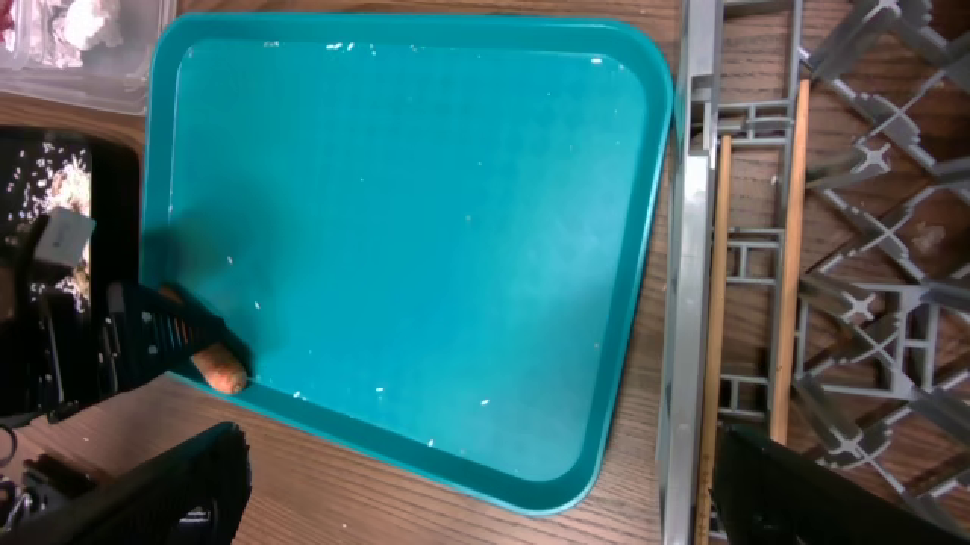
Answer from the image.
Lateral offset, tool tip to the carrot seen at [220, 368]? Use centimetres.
20.7 to the left
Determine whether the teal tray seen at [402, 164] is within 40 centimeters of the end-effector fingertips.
Yes.
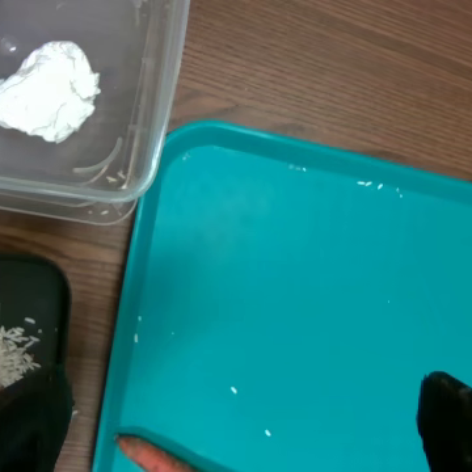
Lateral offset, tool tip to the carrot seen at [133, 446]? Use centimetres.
7.8 to the left
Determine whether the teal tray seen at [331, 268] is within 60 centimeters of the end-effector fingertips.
Yes.
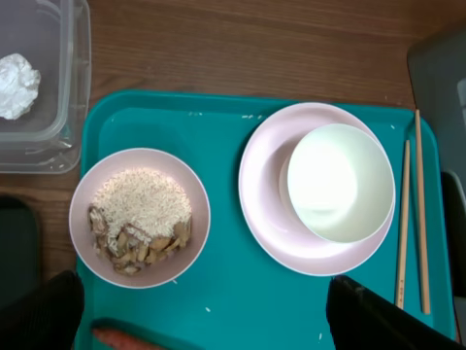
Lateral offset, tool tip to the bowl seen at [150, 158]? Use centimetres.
5.2 to the left
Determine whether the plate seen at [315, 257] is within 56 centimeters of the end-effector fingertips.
Yes.
